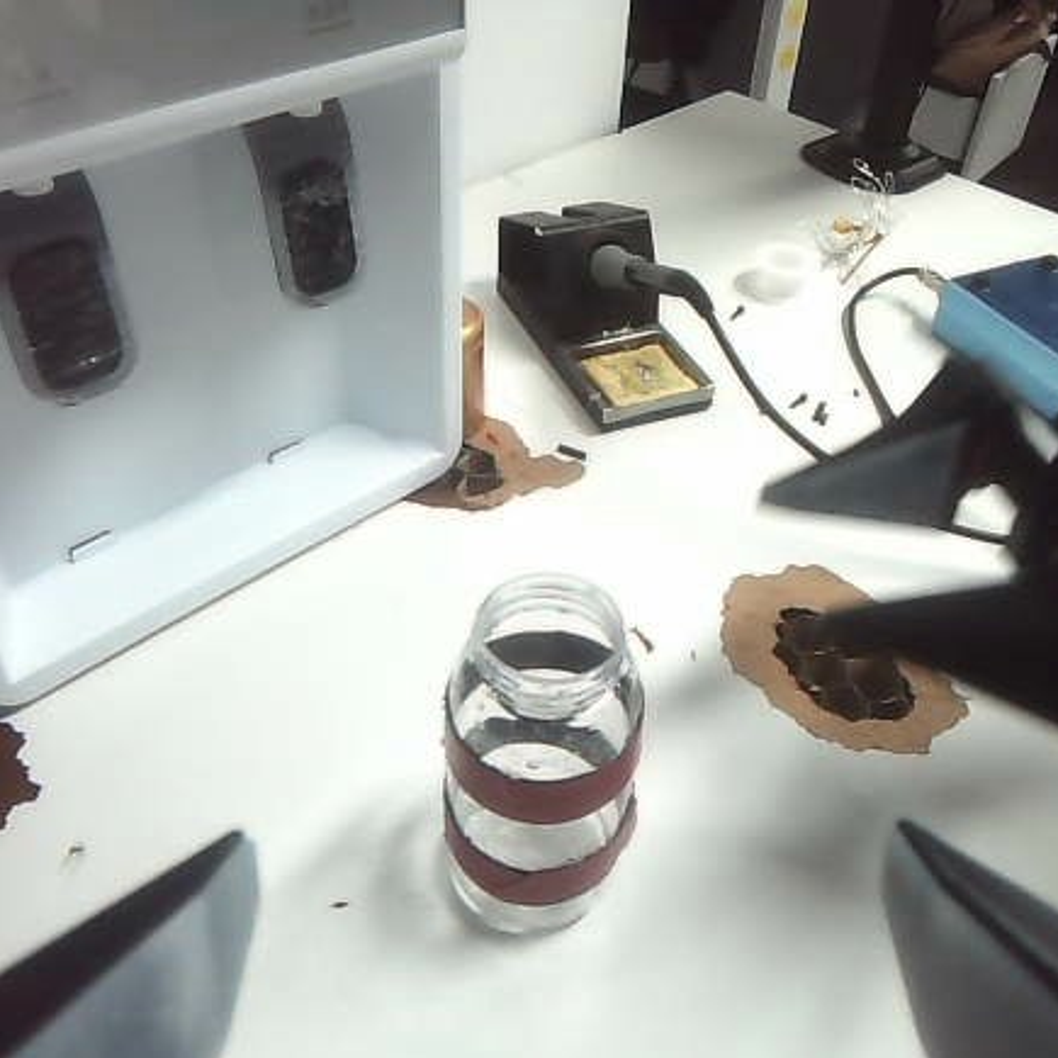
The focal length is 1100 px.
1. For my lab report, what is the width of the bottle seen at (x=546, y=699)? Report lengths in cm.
Just about 5.9 centimeters.
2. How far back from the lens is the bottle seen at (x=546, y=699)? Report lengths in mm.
326 millimeters from the camera.
